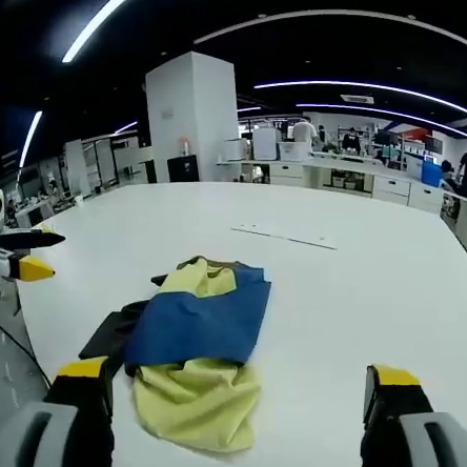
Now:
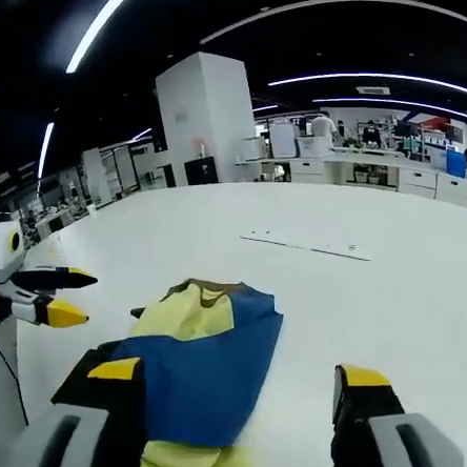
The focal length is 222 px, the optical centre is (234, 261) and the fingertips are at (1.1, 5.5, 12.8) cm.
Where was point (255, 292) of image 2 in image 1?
[248, 267]
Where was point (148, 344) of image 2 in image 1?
[173, 298]
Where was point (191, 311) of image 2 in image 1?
[203, 278]
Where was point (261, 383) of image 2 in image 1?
[259, 325]
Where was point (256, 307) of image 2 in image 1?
[251, 275]
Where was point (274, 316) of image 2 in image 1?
[264, 283]
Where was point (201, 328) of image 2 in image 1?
[210, 290]
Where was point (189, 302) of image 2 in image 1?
[202, 271]
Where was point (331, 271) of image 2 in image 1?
[307, 256]
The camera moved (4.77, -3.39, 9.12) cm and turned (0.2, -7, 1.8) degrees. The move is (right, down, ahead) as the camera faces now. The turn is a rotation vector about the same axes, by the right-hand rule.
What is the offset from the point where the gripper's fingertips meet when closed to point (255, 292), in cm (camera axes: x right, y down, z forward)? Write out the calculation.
Match in image 1: (248, 267)
Lens distortion: small
Without the rotation = (248, 267) rotated by (-0.2, 7, -1.8) degrees = (276, 267)
Shift in y = 267 - 292 = -25 px
Pixels from centre = 267 - 261 = 6 px
Depth = (focal length · move down - pixels from centre · move ahead) / shift = (222 · (-3.39) - 6 · 9.12) / (-25) = (-752.58 - 54.72) / (-25) = -807.3 / (-25) = 32.3 cm
Right of the camera = (x - centre x) · depth / focal length = (255 - 234) · 32.3 / 222 = 3.1 cm
Down from the camera = (y - centre y) · depth / focal length = (292 - 261) · 32.3 / 222 = 4.5 cm
Offset = (right, down, depth) - fingertips = (3.1, 4.5, 32.3) - (1.1, 5.5, 12.8) = (2.0, -1.0, 19.5) cm
Is that point where the fingertips would close? no
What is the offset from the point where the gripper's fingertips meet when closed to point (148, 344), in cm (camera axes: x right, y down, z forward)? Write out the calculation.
Match in image 1: (173, 298)
Lens distortion: too large to triangulate
Estimated depth ≈ 21.3 cm
Right of the camera ≈ -9.1 cm
Down from the camera ≈ 8.8 cm
Offset = (right, down, depth) - fingertips = (-9.1, 8.8, 21.3) - (1.1, 5.5, 12.8) = (-10.2, 3.3, 8.5) cm
Is that point where the fingertips would close? no
